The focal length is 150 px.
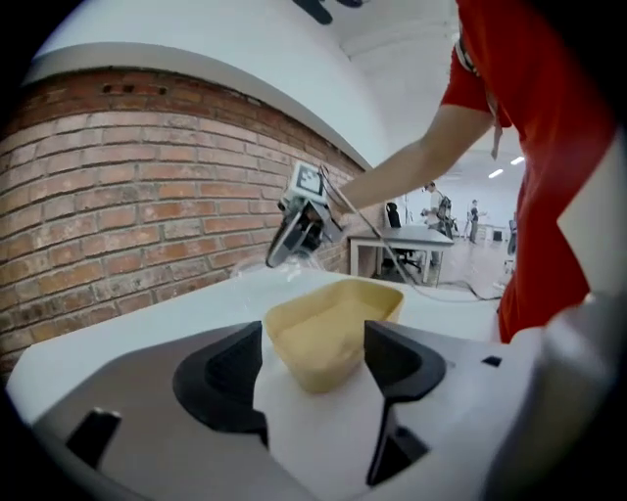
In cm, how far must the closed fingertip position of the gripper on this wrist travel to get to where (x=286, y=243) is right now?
14.8

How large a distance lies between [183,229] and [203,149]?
0.911 ft

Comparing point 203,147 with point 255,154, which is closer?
point 203,147

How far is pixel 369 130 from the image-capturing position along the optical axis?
134.8 cm

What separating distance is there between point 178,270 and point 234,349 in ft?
1.569

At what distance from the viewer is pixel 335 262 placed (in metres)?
1.154

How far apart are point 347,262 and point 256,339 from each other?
131.0 centimetres

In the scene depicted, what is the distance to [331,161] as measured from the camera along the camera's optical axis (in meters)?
1.005

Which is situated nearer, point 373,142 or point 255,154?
point 255,154

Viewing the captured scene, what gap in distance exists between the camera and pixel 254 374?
7.0 centimetres

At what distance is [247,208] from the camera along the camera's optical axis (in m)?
0.538

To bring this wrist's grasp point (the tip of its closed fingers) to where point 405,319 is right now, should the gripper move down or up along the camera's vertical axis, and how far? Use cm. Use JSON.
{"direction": "down", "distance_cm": 6.2}

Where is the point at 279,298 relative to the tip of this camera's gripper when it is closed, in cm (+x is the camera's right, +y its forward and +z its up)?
(-8.0, 19.4, -4.9)

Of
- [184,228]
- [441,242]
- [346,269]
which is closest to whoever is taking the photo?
[184,228]

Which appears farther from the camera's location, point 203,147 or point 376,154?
point 376,154

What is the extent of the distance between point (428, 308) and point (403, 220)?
3.874 m

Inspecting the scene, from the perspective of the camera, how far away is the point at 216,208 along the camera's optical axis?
44.1cm

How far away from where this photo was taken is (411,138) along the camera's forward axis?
6.934 feet

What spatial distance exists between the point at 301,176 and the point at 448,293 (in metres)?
0.404

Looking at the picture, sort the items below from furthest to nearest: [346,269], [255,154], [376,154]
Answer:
1. [376,154]
2. [346,269]
3. [255,154]

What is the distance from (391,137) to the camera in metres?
2.309

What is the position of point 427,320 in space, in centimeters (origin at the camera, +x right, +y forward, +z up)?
(19.1, 19.9, -11.7)

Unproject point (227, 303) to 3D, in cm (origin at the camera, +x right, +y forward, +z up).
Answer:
(-18.3, 28.1, -11.3)

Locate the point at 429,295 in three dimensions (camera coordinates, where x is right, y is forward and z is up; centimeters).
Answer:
(25.7, 27.3, -9.8)

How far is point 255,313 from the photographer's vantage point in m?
0.254

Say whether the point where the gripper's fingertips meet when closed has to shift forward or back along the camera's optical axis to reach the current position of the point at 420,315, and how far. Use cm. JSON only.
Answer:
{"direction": "forward", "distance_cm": 10.5}

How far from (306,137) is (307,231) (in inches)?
32.68
